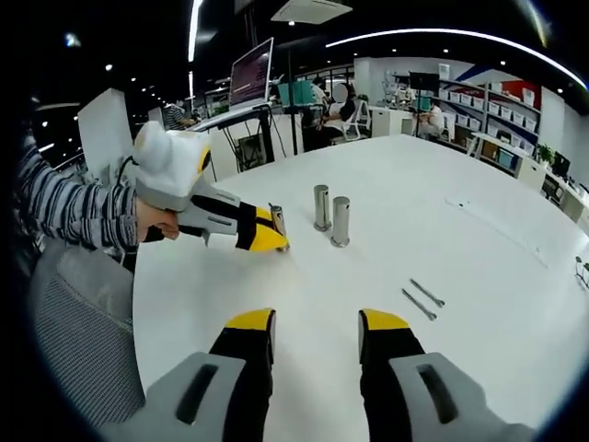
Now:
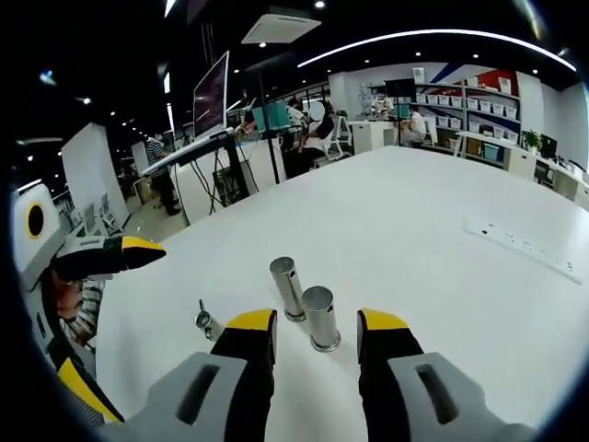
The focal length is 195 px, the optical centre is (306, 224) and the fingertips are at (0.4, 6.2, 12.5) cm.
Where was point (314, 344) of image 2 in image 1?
[333, 243]
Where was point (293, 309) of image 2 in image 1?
[321, 222]
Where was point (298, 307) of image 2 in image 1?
[325, 221]
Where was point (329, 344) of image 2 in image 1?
[343, 241]
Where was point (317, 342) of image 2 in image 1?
[335, 240]
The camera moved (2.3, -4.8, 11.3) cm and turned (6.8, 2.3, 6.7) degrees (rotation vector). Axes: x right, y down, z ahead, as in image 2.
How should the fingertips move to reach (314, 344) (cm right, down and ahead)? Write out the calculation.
Match in image 1: (333, 243)
Lens distortion: too large to triangulate
Estimated depth ≈ 13.9 cm
Right of the camera ≈ 0.7 cm
Down from the camera ≈ 9.9 cm
From the fingertips = (right, down, depth) − fingertips = (0.7, 9.9, 13.9) − (0.4, 6.2, 12.5) = (0.3, 3.7, 1.4) cm
Between the fingers? no
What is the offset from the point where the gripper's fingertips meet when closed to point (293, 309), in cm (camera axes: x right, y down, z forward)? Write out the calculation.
Match in image 1: (321, 222)
Lens distortion: too large to triangulate
Estimated depth ≈ 16.0 cm
Right of the camera ≈ -1.2 cm
Down from the camera ≈ 7.5 cm
From the fingertips = (right, down, depth) − fingertips = (-1.2, 7.5, 16.0) − (0.4, 6.2, 12.5) = (-1.6, 1.3, 3.5) cm
Between the fingers? no
